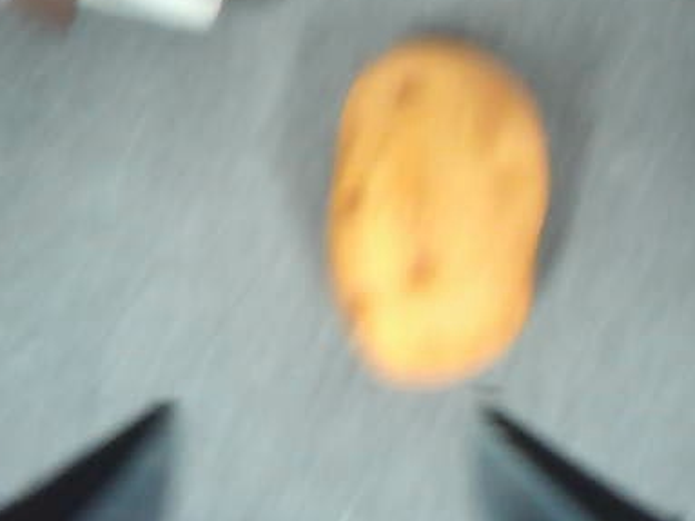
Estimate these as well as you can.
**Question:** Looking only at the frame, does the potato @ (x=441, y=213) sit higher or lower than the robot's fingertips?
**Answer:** The potato @ (x=441, y=213) is higher in the frame.

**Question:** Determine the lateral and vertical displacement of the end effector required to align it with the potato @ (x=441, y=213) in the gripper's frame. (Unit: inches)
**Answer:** Before approaching the potato @ (x=441, y=213), the arm must first move 1.2 inches right and 0.2 inches up.

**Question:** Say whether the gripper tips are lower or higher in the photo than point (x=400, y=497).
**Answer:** The gripper tips are higher in the photo.

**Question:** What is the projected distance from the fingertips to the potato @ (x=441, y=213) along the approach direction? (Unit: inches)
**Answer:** The axial distance from the jaws to the potato @ (x=441, y=213) is 3.7 inches.

